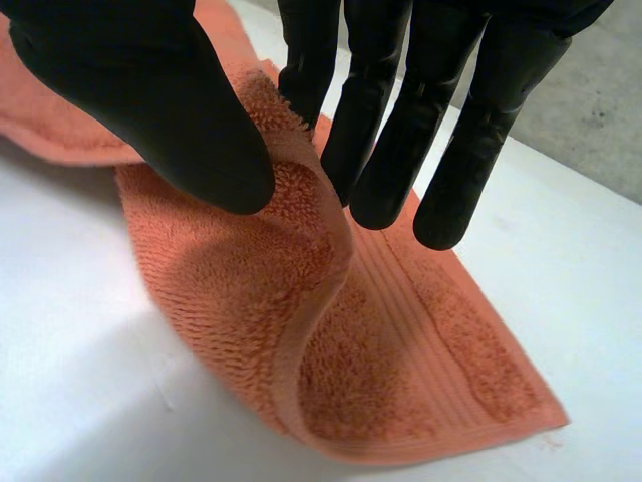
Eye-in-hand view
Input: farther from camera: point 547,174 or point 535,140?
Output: point 535,140
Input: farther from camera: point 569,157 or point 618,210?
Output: point 569,157
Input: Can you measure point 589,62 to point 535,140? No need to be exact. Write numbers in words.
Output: four inches
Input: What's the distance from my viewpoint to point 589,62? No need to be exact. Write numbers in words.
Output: twenty inches
